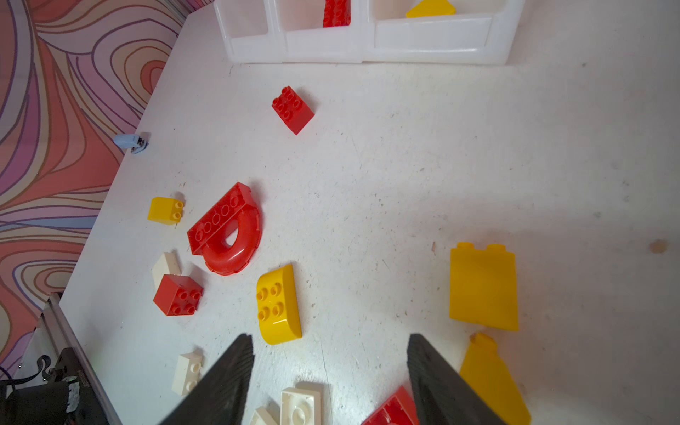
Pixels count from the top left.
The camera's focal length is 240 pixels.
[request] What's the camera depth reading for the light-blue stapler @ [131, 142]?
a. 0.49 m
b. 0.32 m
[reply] a. 0.49 m
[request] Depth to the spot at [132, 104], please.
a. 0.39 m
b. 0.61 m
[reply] b. 0.61 m
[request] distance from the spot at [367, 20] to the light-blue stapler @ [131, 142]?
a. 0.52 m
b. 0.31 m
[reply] a. 0.52 m
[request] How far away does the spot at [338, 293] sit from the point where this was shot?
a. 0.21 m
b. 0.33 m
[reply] a. 0.21 m
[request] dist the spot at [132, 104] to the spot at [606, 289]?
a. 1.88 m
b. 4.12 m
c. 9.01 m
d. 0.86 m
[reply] d. 0.86 m
